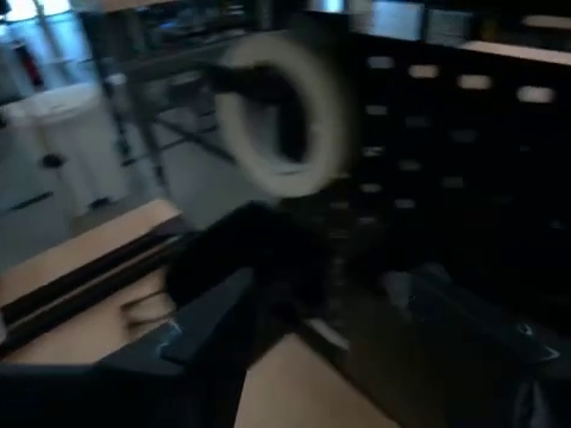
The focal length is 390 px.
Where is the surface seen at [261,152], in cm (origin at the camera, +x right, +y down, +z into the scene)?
(-1.9, -4.8, 30.6)

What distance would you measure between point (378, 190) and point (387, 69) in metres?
0.092

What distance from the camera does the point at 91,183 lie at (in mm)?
2371

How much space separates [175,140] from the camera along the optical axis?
9.709 ft

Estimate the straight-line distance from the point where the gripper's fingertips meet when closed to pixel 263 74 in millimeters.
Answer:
184

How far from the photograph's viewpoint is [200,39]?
2498 millimetres

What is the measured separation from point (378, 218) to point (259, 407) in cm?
26.1

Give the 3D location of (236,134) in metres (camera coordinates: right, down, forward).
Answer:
(-0.039, -0.063, 0.311)

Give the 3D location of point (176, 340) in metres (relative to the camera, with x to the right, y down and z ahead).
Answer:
(-0.018, 0.021, 0.066)

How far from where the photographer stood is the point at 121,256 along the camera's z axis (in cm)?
63.9

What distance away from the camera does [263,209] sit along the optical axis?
13.29 inches

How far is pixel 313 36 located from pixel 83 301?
20.15 inches

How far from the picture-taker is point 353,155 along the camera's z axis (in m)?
0.284

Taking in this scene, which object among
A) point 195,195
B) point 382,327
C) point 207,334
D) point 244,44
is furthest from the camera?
point 195,195

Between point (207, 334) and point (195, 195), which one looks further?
point (195, 195)

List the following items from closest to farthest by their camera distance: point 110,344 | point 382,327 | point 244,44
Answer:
point 244,44 → point 382,327 → point 110,344

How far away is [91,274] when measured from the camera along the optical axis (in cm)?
61.4

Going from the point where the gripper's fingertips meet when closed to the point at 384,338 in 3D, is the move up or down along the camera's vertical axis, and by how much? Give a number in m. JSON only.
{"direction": "down", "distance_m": 0.101}

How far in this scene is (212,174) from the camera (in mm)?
2505

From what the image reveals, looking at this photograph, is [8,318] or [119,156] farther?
[119,156]

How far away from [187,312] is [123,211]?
2362 mm

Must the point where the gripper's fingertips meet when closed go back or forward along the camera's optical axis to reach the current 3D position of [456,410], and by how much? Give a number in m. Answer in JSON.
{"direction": "back", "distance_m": 0.029}

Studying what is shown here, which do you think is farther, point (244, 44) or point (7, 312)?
point (7, 312)

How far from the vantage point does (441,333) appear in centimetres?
8.5

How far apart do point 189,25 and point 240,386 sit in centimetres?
291.3

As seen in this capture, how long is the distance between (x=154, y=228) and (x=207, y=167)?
1.954m

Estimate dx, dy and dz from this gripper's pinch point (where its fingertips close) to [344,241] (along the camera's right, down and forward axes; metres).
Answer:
(0.040, 0.006, 0.240)
